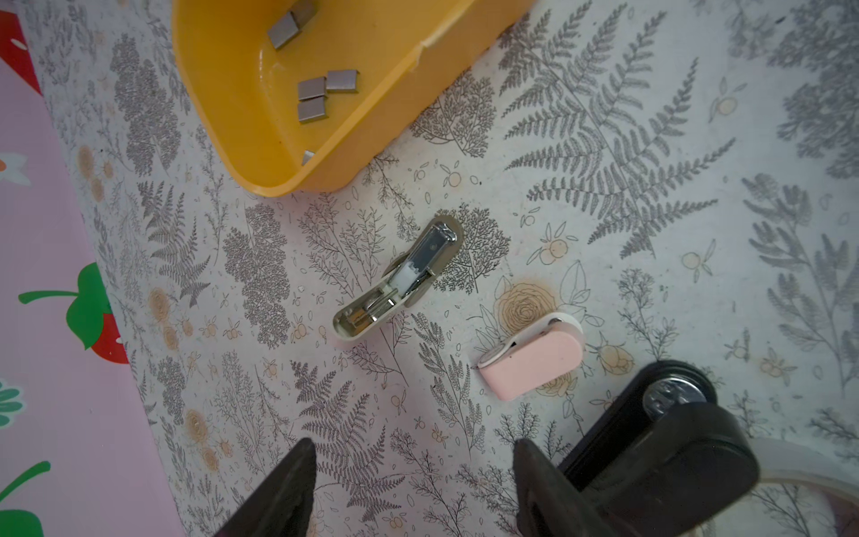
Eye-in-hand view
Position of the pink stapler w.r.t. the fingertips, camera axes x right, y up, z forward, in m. (0.069, 0.014, 0.071)
